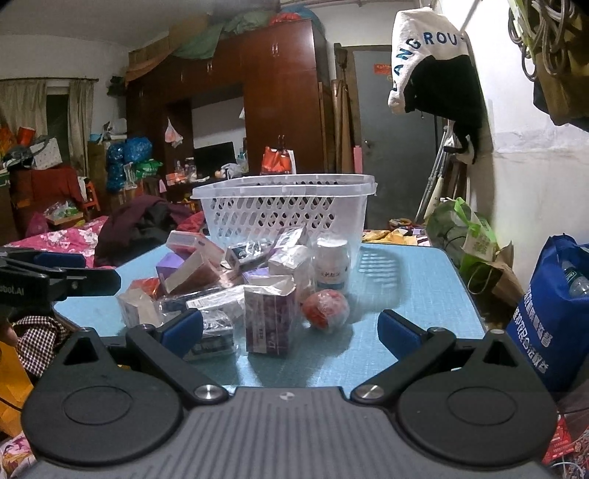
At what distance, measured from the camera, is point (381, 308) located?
0.30m

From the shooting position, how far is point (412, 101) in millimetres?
1059

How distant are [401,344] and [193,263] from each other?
25.6 cm

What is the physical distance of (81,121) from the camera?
2639mm

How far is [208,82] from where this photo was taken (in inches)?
99.33

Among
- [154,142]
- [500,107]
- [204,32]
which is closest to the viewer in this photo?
[500,107]

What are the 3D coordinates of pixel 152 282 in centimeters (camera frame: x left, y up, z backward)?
(19.2, -5.0, -34.0)

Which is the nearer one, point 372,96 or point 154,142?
point 372,96

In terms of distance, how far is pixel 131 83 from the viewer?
2.82 metres

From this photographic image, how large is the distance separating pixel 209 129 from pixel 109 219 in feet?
7.92

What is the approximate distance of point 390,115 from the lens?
2372 millimetres

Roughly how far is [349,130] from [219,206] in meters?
2.60

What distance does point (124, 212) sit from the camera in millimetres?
1253

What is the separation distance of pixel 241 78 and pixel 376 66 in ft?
4.51

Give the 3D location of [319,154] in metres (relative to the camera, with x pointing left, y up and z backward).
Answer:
(-0.251, 0.851, -2.433)

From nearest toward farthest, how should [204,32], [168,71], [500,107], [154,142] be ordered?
[500,107] → [204,32] → [168,71] → [154,142]

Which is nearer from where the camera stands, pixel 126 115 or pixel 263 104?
pixel 263 104

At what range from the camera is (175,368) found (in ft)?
0.22

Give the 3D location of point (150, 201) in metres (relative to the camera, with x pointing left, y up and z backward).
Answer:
(0.772, 0.244, -1.332)

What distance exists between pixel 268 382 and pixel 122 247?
4.000ft

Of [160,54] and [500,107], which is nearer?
[500,107]

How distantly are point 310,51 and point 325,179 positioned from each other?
233.0 centimetres

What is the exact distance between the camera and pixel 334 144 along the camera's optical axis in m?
2.62
